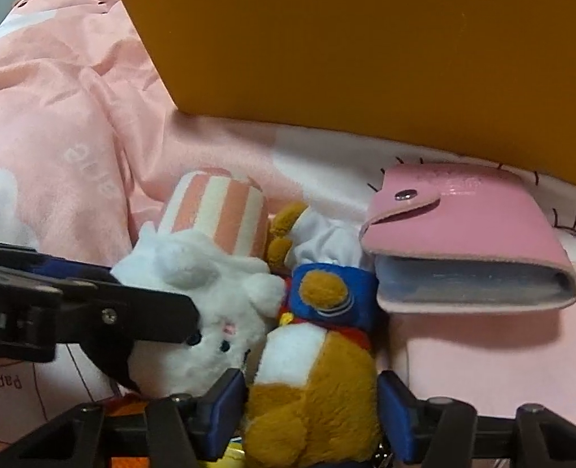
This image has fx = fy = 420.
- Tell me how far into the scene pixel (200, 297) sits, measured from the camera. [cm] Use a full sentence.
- Pixel (200, 297) is at a depth of 16.9 cm.
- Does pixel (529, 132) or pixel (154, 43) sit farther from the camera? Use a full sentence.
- Of pixel (529, 132) and pixel (154, 43), the one with the larger depth is pixel (154, 43).
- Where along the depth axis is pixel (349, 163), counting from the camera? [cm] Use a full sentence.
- Seen from the camera, pixel (349, 163) lies at a depth of 22.5 cm.
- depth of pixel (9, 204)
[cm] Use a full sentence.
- In this image, the depth of pixel (9, 204) is roughly 20.1 cm.
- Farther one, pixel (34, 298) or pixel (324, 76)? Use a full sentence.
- Of pixel (34, 298) and pixel (324, 76), the more distant from the viewpoint is pixel (324, 76).
